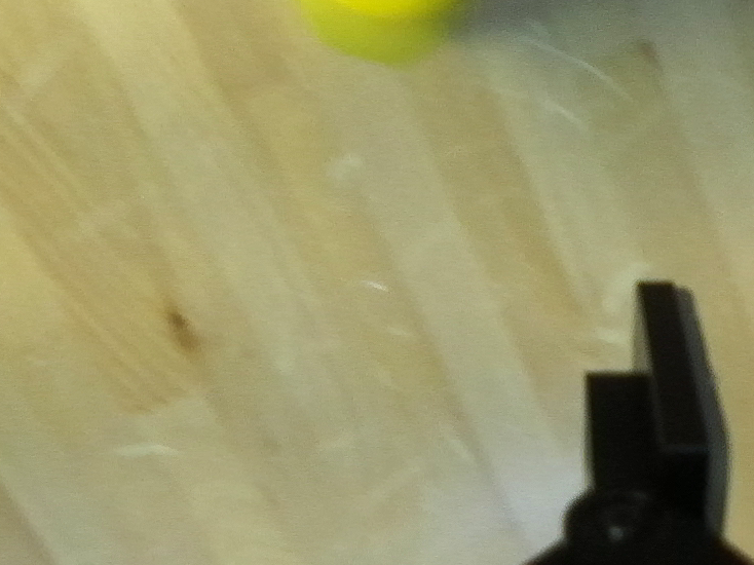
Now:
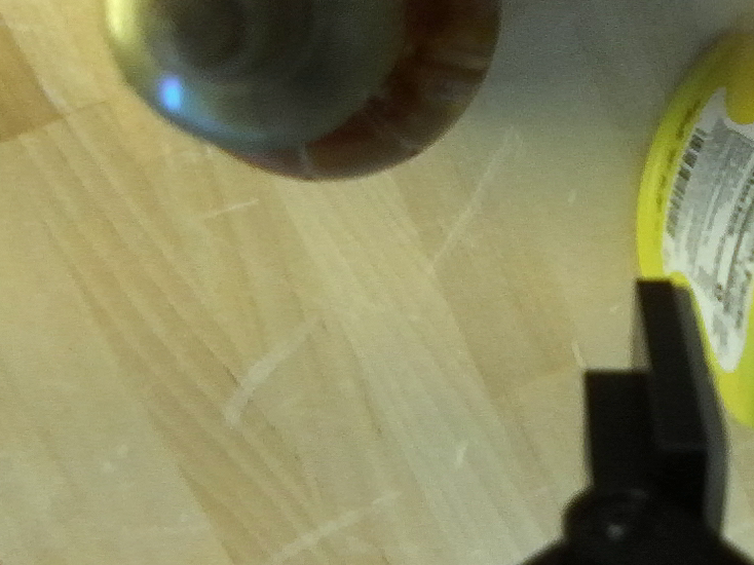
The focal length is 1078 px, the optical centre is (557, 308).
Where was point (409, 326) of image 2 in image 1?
[154, 39]
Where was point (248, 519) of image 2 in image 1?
[36, 205]
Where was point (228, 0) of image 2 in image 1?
out of view
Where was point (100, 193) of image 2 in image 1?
out of view
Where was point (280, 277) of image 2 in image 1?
out of view
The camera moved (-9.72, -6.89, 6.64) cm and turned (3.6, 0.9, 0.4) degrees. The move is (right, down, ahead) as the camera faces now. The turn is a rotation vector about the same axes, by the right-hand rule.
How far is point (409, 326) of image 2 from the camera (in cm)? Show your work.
Match in image 1: (154, 39)
Lens distortion: small
Corrected for the turn = (154, 39) rotated by (-3.6, -0.9, -0.4) degrees = (139, 111)
Shift in x = 139 - 409 = -270 px
Pixels from centre = 139 - 557 = -418 px
Depth = (focal length * move right - pixels from centre * move ahead) / shift = (1078 * (-9.72) - (-418) * 6.64) / (-270) = (-10478.16 - (-2775.52)) / (-270) = -7702.64 / (-270) = 28.5 cm
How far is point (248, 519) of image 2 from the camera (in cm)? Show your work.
Match in image 1: (36, 205)
Lens distortion: small
Corrected for the turn = (36, 205) rotated by (-3.6, -0.9, -0.4) degrees = (17, 276)
Shift in y = 276 - 519 = -243 px
Pixels from centre = 276 - 308 = -32 px
Depth = (focal length * move down - pixels from centre * move ahead) / shift = (1078 * (-6.89) - (-32) * 6.64) / (-243) = (-7427.42 - (-212.48)) / (-243) = -7214.94 / (-243) = 29.7 cm
